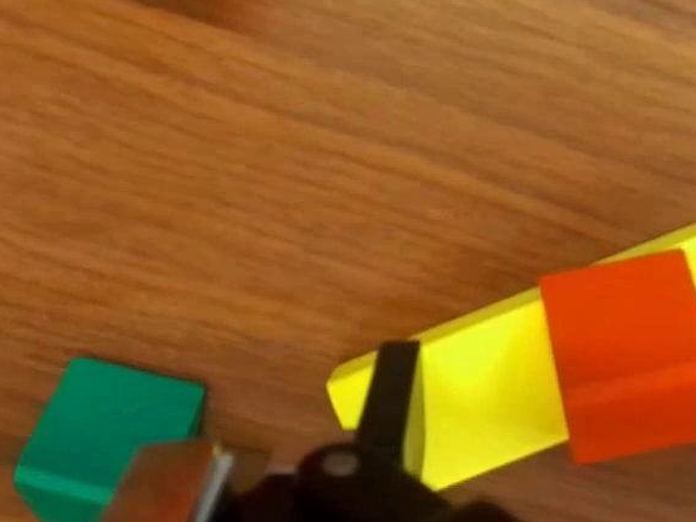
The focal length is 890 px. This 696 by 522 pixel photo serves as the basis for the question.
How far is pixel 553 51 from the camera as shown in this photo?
0.185m

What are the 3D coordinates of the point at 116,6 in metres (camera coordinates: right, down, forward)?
(-0.047, -0.053, 0.201)

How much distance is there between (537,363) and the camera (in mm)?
180

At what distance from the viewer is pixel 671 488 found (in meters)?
0.195

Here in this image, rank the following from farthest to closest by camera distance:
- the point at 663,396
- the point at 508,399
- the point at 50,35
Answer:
the point at 50,35, the point at 508,399, the point at 663,396

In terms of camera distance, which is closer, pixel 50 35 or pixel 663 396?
pixel 663 396

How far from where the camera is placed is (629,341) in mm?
157

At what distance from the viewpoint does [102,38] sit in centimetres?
20.2

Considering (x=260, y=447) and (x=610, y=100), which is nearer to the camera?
(x=610, y=100)

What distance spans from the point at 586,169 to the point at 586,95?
0.016 meters

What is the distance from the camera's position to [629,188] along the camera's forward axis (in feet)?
0.611

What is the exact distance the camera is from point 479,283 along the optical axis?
19.6 cm

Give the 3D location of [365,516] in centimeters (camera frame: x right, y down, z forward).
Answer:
(0.2, 3.0, 10.4)

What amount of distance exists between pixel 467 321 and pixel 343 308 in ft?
0.095

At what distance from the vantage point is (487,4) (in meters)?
0.186

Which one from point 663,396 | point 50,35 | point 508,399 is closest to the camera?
point 663,396

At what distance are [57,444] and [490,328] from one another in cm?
9.3

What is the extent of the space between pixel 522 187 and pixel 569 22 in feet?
0.119

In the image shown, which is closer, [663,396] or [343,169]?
[663,396]

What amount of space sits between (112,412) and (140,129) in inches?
2.41

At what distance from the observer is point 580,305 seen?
16.5 cm

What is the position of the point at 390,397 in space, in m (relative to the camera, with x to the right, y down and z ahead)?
(0.006, 0.020, 0.133)
